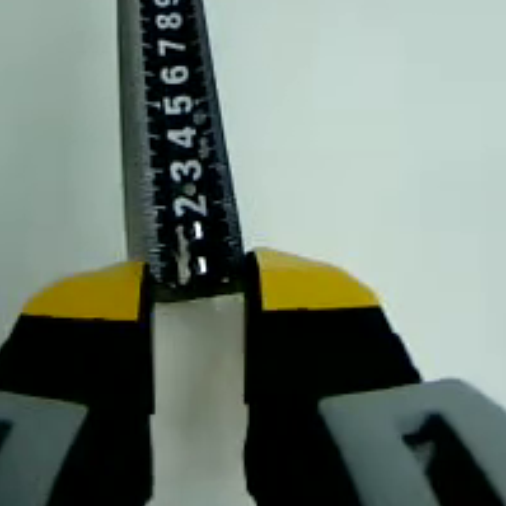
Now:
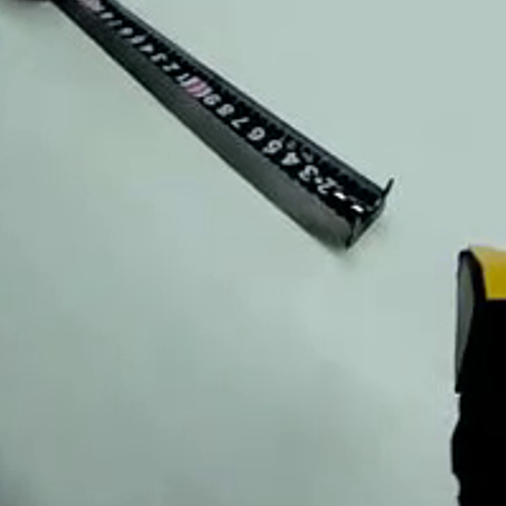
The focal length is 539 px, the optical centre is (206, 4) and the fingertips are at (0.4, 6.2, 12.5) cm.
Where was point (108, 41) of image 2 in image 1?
out of view
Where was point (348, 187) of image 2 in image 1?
[213, 226]
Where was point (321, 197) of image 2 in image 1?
[168, 214]
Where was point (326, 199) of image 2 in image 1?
[171, 221]
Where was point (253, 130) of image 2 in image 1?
[174, 67]
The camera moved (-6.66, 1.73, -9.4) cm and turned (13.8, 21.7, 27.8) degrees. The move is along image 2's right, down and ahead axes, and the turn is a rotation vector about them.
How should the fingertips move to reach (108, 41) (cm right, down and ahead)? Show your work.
Match in image 1: out of view, so can't triangulate
Depth by eye ≈ 29.3 cm
Right of the camera = (x - centre x) · depth / focal length = (108 - 206) · 29.3 / 539 = -5.3 cm
Down from the camera = (y - centre y) · depth / focal length = (41 - 4) · 29.3 / 539 = 2.0 cm
Offset = (right, down, depth) - fingertips = (-5.3, 2.0, 29.3) - (0.4, 6.2, 12.5) = (-5.7, -4.2, 16.8) cm
Between the fingers? no
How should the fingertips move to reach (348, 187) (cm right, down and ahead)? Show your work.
Match in image 1: (213, 226)
Lens distortion: noticeable, but triangulation still works here
Without the rotation = (213, 226) rotated by (-13.8, -21.7, -27.8) degrees = (155, 422)
Shift in y = 422 - 187 = 235 px
Pixels from centre = 422 - 4 = 418 px
Depth = (focal length · move down - pixels from centre · move ahead) / shift = (539 · 1.73 - 418 · (-9.4)) / 235 = (932.47 - (-3929.2)) / 235 = 4861.67 / 235 = 20.7 cm
Right of the camera ≈ 5.8 cm
Down from the camera ≈ 7.5 cm
Offset = (right, down, depth) - fingertips = (5.8, 7.5, 20.7) - (0.4, 6.2, 12.5) = (5.4, 1.3, 8.2) cm
Between the fingers? no
